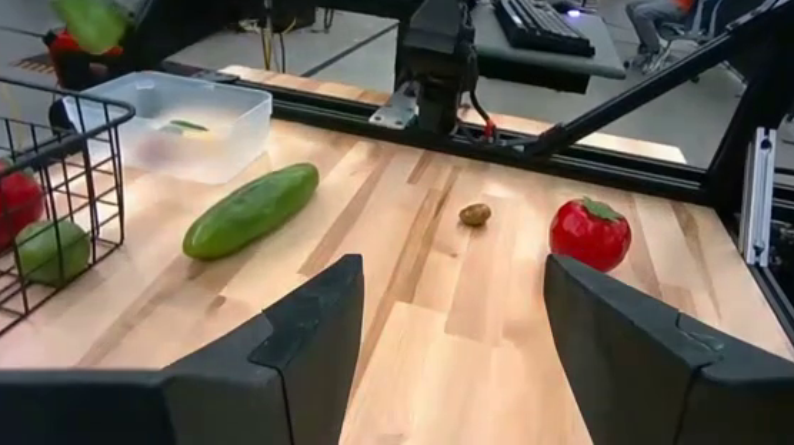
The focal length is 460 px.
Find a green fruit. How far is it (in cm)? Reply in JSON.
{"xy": [262, 204], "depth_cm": 41.2}
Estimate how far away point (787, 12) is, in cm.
44.6
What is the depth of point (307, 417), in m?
0.068
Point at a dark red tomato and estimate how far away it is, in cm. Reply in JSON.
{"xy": [589, 230], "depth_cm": 39.0}
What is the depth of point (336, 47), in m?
4.013
